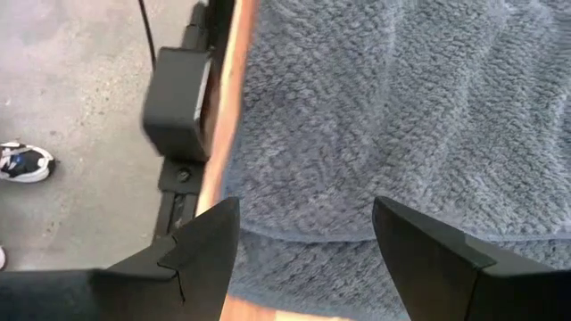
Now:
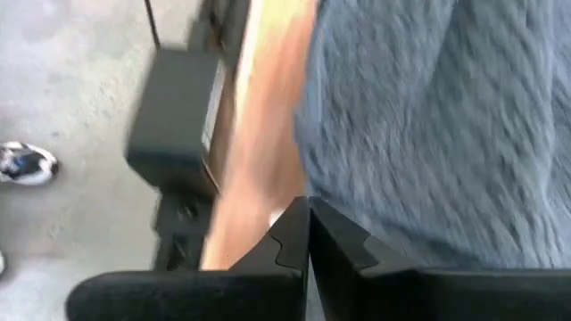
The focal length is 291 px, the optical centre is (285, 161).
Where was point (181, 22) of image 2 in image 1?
[174, 22]
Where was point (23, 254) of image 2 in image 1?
[23, 249]
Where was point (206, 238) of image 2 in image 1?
[199, 195]
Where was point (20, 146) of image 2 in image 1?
[17, 145]
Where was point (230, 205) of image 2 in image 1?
[217, 170]
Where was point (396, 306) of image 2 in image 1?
on the gripper
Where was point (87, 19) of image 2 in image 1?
[82, 21]
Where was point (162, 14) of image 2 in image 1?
[156, 17]
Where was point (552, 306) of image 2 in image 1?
on the gripper
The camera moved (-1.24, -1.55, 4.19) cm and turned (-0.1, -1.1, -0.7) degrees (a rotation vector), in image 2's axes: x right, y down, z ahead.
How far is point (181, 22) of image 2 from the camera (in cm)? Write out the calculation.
Match in image 1: (174, 22)
Lens distortion: small
Corrected for the turn = (174, 22) rotated by (0.1, 1.1, 0.7) degrees = (182, 21)
Disparity in x = 182 - 181 = 1 px, too small to triangulate
Depth by eye: about 103.4 cm
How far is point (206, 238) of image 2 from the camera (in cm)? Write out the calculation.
Match in image 1: (199, 195)
Lens distortion: small
Corrected for the turn = (199, 195) rotated by (0.1, 1.1, 0.7) degrees = (205, 193)
Disparity in y = 193 - 238 = -45 px
Pixels from centre = 193 - 161 = 32 px
Depth = (focal length * move down - pixels from centre * move ahead) / disparity = (291 * (-1.55) - 32 * 4.19) / (-45) = (-451.05 - 134.08) / (-45) = -585.13 / (-45) = 13.0 cm
